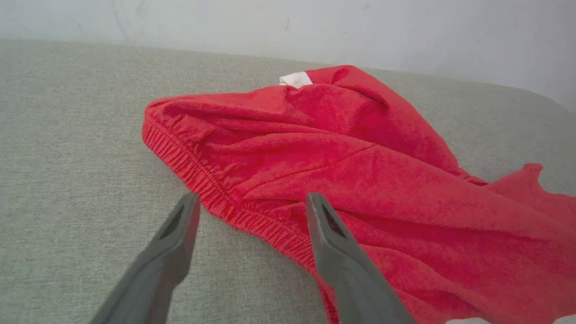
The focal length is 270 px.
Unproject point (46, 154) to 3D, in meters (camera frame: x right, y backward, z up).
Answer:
(-0.167, -0.174, 0.005)

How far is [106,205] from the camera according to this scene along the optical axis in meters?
0.162

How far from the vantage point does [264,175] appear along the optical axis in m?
0.186

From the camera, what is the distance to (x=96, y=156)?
0.599 ft

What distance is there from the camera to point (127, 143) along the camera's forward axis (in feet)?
0.641

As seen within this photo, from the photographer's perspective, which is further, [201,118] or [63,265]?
[201,118]

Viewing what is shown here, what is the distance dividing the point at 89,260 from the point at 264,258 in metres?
0.098

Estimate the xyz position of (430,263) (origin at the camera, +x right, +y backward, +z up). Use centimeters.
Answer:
(9.5, -19.2, -6.8)

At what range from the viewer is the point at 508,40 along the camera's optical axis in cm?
59.1

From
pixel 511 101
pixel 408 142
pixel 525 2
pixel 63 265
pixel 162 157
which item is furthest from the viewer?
pixel 525 2

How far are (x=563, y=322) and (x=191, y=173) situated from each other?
267 millimetres

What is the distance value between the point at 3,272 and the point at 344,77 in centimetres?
27.3

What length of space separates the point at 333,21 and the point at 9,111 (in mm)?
457

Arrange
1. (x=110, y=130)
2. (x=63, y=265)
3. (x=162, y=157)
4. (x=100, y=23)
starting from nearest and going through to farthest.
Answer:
(x=63, y=265)
(x=162, y=157)
(x=110, y=130)
(x=100, y=23)

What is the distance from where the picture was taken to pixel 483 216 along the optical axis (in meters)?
0.207

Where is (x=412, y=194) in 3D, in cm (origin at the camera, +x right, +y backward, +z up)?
(8.5, -19.8, -2.2)

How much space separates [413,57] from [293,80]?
1.403ft

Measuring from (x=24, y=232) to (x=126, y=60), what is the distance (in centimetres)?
20.4

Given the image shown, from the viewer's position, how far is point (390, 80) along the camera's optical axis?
0.392 meters

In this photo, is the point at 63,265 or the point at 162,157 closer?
the point at 63,265

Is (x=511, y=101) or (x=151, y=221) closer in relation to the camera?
(x=151, y=221)

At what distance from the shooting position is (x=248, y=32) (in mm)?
459

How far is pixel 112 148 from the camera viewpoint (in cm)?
19.0
